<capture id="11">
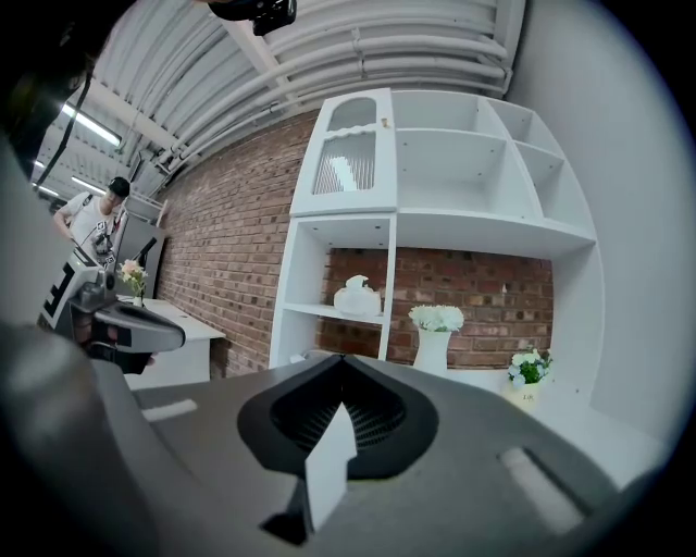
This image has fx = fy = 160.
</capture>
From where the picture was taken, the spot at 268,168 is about 38.9 inches away.
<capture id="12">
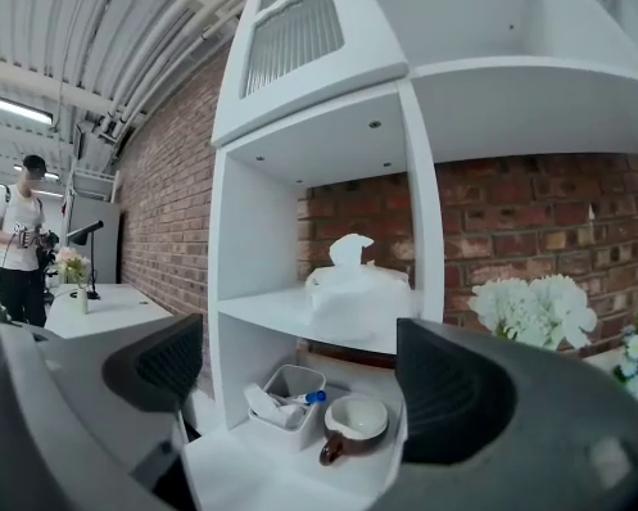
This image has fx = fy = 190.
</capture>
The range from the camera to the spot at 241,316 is 9.4 inches.
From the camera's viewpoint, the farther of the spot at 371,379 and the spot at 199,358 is the spot at 371,379.
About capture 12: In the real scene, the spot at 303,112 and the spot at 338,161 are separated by 5.0 inches, point to point.
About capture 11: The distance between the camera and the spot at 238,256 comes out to 35.6 inches.
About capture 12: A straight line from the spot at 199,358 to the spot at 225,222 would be 9.1 inches long.
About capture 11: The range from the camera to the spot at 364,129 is 17.0 inches.
